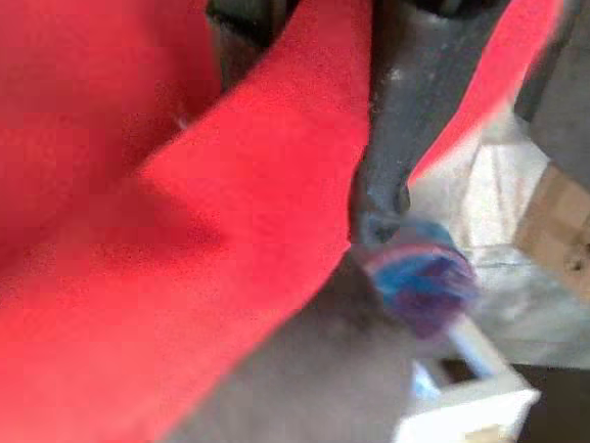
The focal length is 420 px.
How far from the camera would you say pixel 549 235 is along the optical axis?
3.032ft

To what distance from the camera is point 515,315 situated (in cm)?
97.4

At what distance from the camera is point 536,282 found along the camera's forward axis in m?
0.968

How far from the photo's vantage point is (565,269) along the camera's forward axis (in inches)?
36.57

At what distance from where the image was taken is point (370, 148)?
0.060 meters

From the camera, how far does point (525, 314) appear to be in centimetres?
97.3

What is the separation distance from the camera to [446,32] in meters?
0.062

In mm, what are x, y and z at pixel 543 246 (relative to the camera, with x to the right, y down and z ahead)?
(559, 55, 941)

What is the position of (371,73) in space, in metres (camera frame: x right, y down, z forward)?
(0.010, -0.020, 0.057)

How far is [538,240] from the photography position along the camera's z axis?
3.098 ft

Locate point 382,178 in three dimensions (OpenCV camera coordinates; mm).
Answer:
(13, -6, 62)

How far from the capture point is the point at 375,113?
57mm
